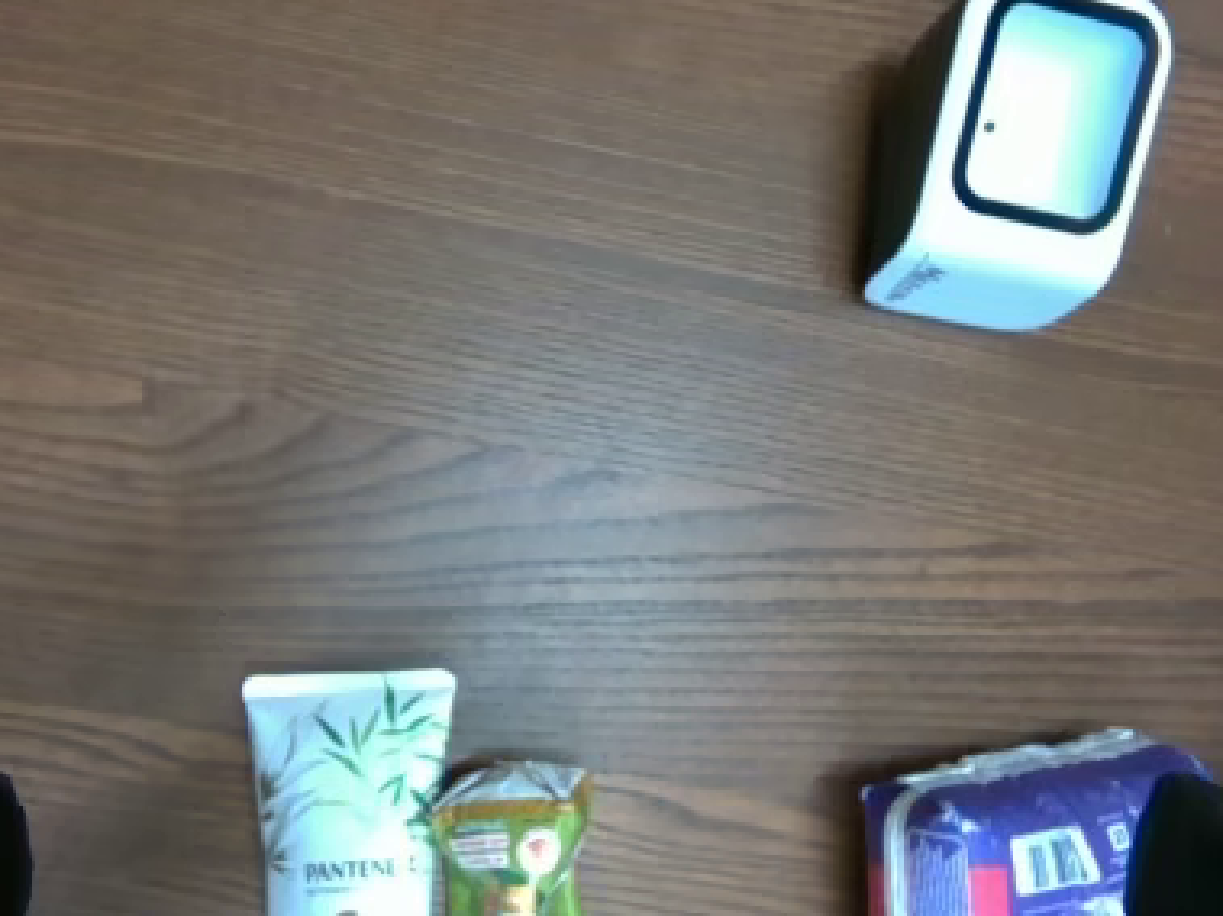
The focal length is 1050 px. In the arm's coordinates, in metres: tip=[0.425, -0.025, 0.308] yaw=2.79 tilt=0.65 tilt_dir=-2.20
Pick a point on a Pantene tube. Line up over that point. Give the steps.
Pantene tube: pixel (350, 730)
Going straight down, the gripper lands at: (385, 678)
Error right in the picture ≈ -0.013 m
Error up in the picture ≈ -0.017 m
Picture right, in the arm's axes = (cos(yaw), sin(yaw)) = (cos(2.79), sin(2.79)) = (-0.939, 0.344)
Picture up, in the arm's axes = (-sin(yaw), cos(yaw)) = (-0.344, -0.939)
Move = error right × picture right + error up × picture up = -0.013 × (-0.939, 0.344) + (-0.017) × (-0.344, -0.939) = (0.018, 0.011) m
New position = tip + move = (0.425, -0.025) + (0.018, 0.011) = (0.443, -0.014) m
Length of the move = √(0.018² + 0.011²) = 0.021 m
Lined up to begin with (within 0.02 m)? 0.021 ≥ 0.02, so no
